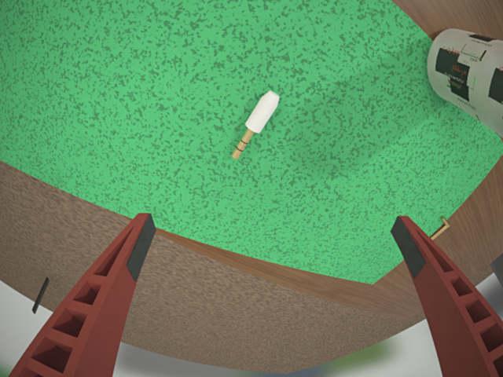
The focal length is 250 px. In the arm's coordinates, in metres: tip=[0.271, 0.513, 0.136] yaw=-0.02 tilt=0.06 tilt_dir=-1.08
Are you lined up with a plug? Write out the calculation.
Plug: pixel (257, 120)
Where the gripper would land: (261, 108)
Error right in the image: about -0.003 m
Error up in the image: about -0.009 m
Image right, in the arm's axes = (cos(yaw), sin(yaw)) = (cos(-0.02), sin(-0.02)) = (1.000, -0.020)
Image up, in the arm's axes = (-sin(yaw), cos(yaw)) = (0.020, 1.000)
Move = error right * image right + error up * image up = -0.003 * (1.000, -0.020) + (-0.009) * (0.020, 1.000) = (-0.003, -0.009) m
Goal = tip + move = (0.271, 0.513) + (-0.003, -0.009) = (0.268, 0.504) m
Distance to move = sqrt((-0.003)^2 + (-0.009)^2) = 0.009 m
Lined up (within 0.02 m)? 0.009 < 0.02, so yes
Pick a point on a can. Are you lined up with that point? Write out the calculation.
Can: pixel (469, 75)
Where the gripper would land: (261, 108)
Error right in the image: about 0.133 m
Error up in the image: about 0.055 m
Image right, in the arm's axes = (cos(yaw), sin(yaw)) = (cos(-0.02), sin(-0.02)) = (1.000, -0.020)
Image up, in the arm's axes = (-sin(yaw), cos(yaw)) = (0.020, 1.000)
Move = error right * image right + error up * image up = 0.133 * (1.000, -0.020) + 0.055 * (0.020, 1.000) = (0.134, 0.052) m
Goal = tip + move = (0.271, 0.513) + (0.134, 0.052) = (0.405, 0.565) m
Distance to move = sqrt(0.134^2 + 0.052^2) = 0.144 m
Lined up (within 0.02 m)? 0.144 >= 0.02, so no
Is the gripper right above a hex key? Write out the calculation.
Hex key: pixel (442, 228)
Where the gripper would land: (261, 108)
Error right in the image: about 0.264 m
Error up in the image: about -0.151 m
Image right, in the arm's axes = (cos(yaw), sin(yaw)) = (cos(-0.02), sin(-0.02)) = (1.000, -0.020)
Image up, in the arm's axes = (-sin(yaw), cos(yaw)) = (0.020, 1.000)
Move = error right * image right + error up * image up = 0.264 * (1.000, -0.020) + (-0.151) * (0.020, 1.000) = (0.261, -0.156) m
Goal = tip + move = (0.271, 0.513) + (0.261, -0.156) = (0.532, 0.357) m
Distance to move = sqrt(0.261^2 + (-0.156)^2) = 0.304 m
Lined up (within 0.02 m)? 0.304 >= 0.02, so no
